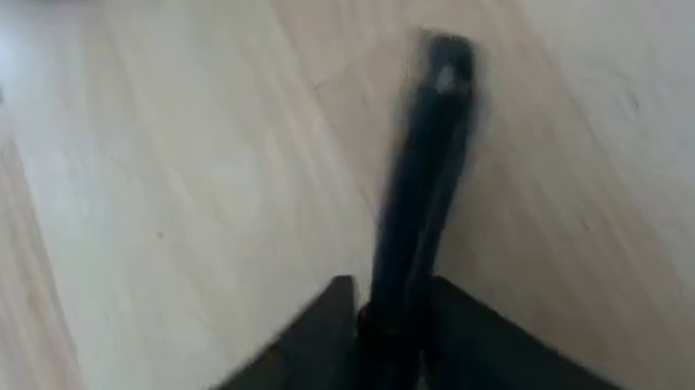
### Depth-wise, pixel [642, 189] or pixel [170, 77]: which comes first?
pixel [642, 189]

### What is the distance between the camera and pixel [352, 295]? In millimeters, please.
96

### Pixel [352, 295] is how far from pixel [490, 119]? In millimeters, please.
42

